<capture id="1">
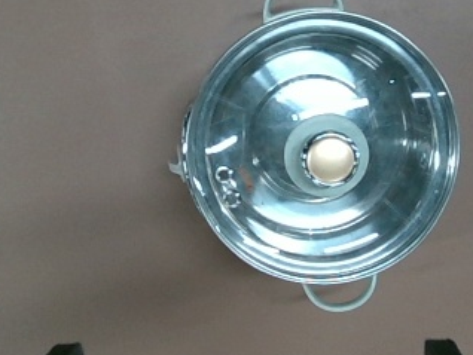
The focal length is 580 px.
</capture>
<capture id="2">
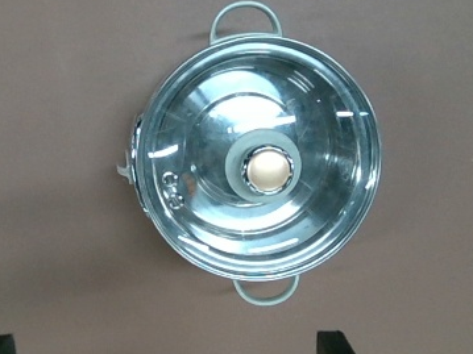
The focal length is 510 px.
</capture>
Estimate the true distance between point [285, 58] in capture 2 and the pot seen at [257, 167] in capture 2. approx 12.8 cm
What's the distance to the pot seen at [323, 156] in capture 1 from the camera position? The pot seen at [323, 156] in capture 1 sits about 44.7 cm away.
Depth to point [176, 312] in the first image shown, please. That's 66.4 cm.
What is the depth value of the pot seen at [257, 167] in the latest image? Looks like 44.7 cm.
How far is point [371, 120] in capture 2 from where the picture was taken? Somewhere near 51.4 cm.
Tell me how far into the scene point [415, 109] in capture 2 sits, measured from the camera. Roughly 64.2 cm.
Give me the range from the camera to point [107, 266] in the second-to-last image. Its depth is about 66.0 cm.
